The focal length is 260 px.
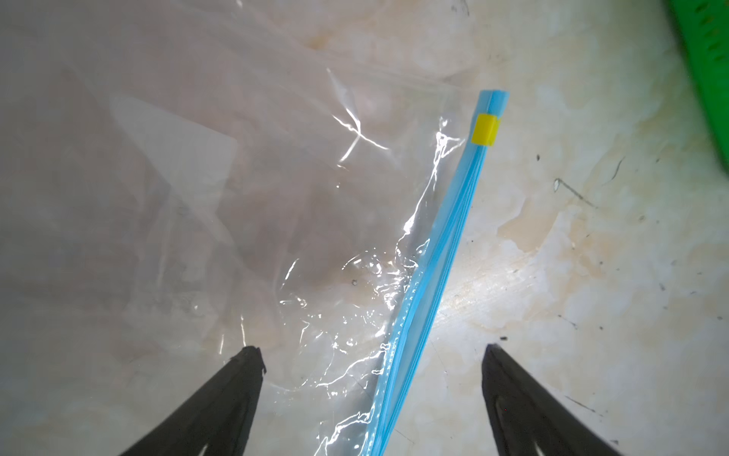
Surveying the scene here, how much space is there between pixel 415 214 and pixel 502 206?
0.056 m

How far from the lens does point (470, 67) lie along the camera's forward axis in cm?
15.5

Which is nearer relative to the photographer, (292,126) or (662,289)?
(292,126)

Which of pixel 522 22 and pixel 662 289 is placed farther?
pixel 662 289

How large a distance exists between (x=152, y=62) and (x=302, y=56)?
0.084m

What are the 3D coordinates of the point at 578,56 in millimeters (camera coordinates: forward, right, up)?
(159, 132, 94)

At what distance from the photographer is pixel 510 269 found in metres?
0.167

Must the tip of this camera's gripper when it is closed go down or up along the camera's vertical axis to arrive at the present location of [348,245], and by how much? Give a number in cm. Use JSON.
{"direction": "up", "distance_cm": 3.4}

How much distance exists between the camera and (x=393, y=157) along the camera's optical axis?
156mm

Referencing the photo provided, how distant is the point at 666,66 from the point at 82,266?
1.247 feet

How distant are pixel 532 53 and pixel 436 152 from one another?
83 mm

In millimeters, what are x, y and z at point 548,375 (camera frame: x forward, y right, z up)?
(174, 123, -102)

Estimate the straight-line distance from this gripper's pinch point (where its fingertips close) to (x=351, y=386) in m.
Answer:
0.089

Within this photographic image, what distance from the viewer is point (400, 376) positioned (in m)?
0.167

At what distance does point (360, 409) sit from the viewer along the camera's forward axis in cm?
16.7

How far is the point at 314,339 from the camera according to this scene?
16.2 centimetres

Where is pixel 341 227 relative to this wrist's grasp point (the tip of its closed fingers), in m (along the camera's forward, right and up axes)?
(0.063, -0.016, 0.045)

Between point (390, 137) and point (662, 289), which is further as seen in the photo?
point (662, 289)

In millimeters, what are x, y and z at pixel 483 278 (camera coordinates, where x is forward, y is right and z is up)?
(166, 75, -38)

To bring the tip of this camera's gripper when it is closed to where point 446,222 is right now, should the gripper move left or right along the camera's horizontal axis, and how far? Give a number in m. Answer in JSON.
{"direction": "right", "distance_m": 0.050}

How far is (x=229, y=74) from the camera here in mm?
147

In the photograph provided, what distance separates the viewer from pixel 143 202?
149 mm

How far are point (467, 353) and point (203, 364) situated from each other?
0.554ft

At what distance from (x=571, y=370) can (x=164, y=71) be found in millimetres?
313

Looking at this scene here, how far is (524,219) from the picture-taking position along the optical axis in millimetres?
165
